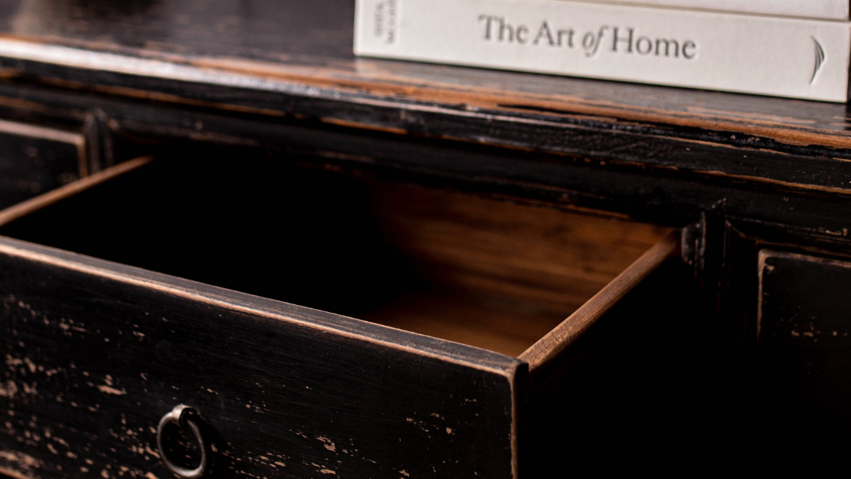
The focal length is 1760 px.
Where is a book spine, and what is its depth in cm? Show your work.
Position in the image: (609, 41)
Edges: (355, 19), (846, 63)
Apparent size = sqrt((846 - 355)**2 + (63 - 19)**2) = 493 px
Physical size ~ 25.4 cm
Depth = focal length * physical size / apparent size = 1760 * 25.4 / 493 = 90.7 cm
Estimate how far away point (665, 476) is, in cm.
91.0
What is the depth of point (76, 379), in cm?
88.8
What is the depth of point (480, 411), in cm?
77.9
